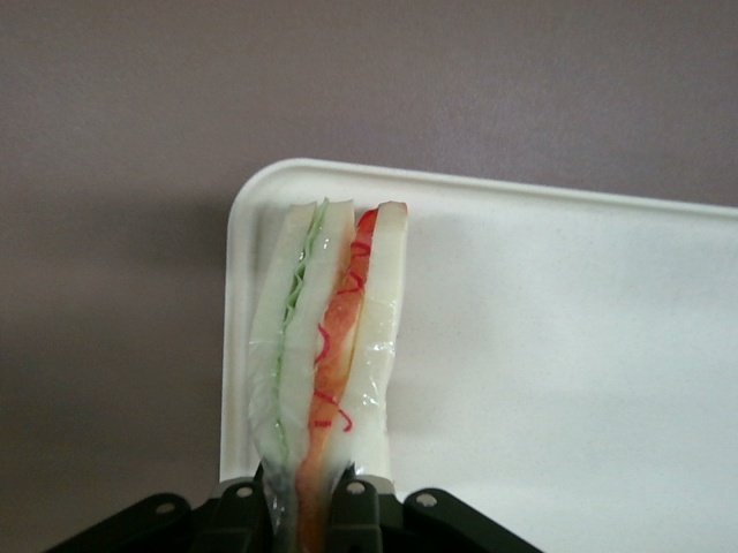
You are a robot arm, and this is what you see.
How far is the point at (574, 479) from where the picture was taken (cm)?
23.4
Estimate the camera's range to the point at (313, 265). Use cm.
15.6
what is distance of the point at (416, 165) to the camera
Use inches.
8.1
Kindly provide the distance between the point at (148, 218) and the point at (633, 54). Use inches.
9.2
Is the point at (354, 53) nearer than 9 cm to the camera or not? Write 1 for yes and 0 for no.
0
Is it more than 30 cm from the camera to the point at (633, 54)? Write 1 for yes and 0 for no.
0
